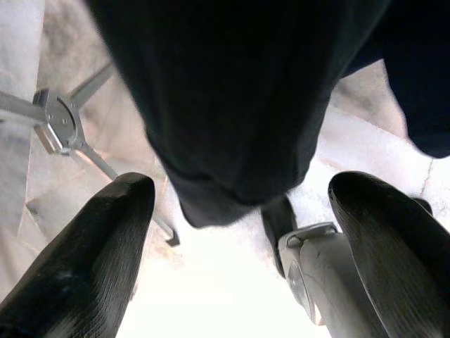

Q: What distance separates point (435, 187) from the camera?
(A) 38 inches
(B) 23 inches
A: (B)
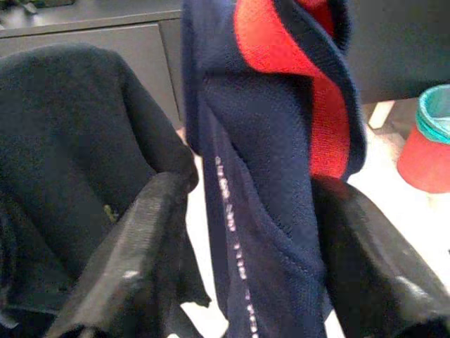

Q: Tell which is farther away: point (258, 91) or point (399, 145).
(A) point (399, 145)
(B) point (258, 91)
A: (A)
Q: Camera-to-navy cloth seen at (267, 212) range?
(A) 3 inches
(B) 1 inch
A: (A)
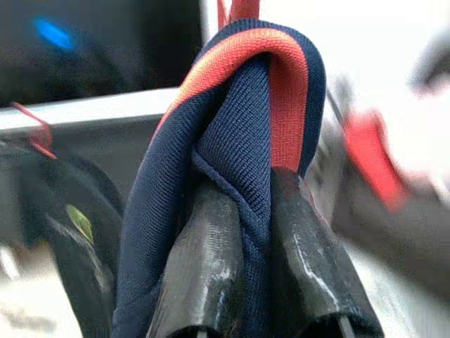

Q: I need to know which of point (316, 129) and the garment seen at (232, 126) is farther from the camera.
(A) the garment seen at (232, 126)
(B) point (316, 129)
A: (B)
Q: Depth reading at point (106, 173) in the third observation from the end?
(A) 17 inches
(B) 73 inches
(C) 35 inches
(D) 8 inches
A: (A)
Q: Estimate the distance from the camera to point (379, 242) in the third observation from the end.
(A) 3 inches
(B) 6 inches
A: (A)
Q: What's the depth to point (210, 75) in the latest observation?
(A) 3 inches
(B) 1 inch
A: (A)
